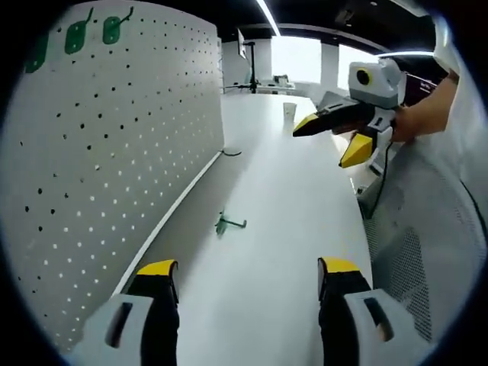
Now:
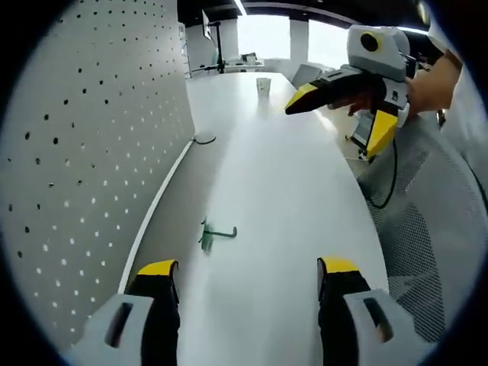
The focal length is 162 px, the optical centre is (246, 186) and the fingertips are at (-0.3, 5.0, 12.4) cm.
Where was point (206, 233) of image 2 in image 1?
[222, 221]
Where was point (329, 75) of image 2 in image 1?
[331, 106]
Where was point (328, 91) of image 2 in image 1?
[328, 119]
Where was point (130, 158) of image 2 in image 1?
[162, 162]
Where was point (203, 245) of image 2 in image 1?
[217, 230]
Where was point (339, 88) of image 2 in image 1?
[339, 117]
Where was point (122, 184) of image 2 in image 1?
[152, 182]
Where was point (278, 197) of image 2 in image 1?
[286, 203]
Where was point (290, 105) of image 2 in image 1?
[296, 130]
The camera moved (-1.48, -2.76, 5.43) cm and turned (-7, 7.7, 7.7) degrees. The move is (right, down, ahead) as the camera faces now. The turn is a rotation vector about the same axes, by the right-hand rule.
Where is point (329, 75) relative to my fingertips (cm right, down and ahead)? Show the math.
In image 1: (331, 106)
Lens distortion: too large to triangulate
Depth by eye ~ 14.8 cm
Right of the camera ~ 10.5 cm
Down from the camera ~ -14.1 cm
From the fingertips = (right, down, depth) - fingertips = (10.5, -14.1, 14.8) - (-0.3, 5.0, 12.4) = (10.8, -19.1, 2.4) cm
Between the fingers? no
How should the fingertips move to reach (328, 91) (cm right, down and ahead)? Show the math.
In image 1: (328, 119)
Lens distortion: too large to triangulate
Depth by eye ~ 14.2 cm
Right of the camera ~ 9.2 cm
Down from the camera ~ -10.7 cm
From the fingertips = (right, down, depth) - fingertips = (9.2, -10.7, 14.2) - (-0.3, 5.0, 12.4) = (9.5, -15.7, 1.8) cm
Between the fingers? no
